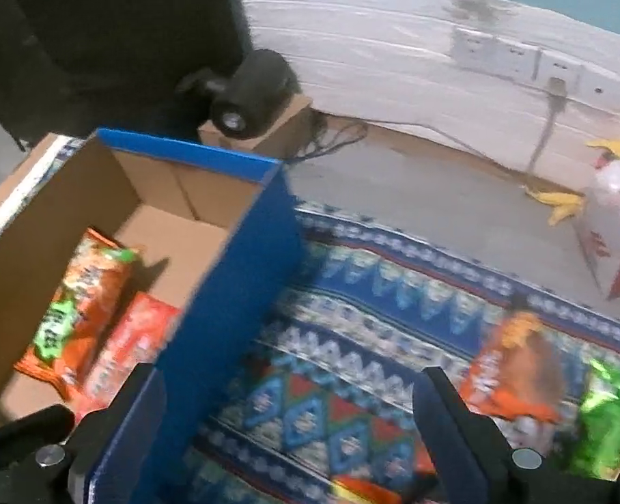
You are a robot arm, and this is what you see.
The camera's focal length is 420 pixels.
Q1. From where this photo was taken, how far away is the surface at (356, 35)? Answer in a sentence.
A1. The surface at (356, 35) is at a depth of 809mm.

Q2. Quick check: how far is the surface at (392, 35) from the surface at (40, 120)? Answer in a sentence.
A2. Taking depth into account, the surface at (392, 35) and the surface at (40, 120) are 735mm apart.

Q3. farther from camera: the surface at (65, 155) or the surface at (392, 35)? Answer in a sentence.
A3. Out of the surface at (65, 155) and the surface at (392, 35), the one further from the camera is the surface at (392, 35).

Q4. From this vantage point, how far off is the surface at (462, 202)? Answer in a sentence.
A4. The range from the camera to the surface at (462, 202) is 865mm.

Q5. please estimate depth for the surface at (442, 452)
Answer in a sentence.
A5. In this image, the depth of the surface at (442, 452) is roughly 89mm.

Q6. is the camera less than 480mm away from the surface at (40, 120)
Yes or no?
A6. No

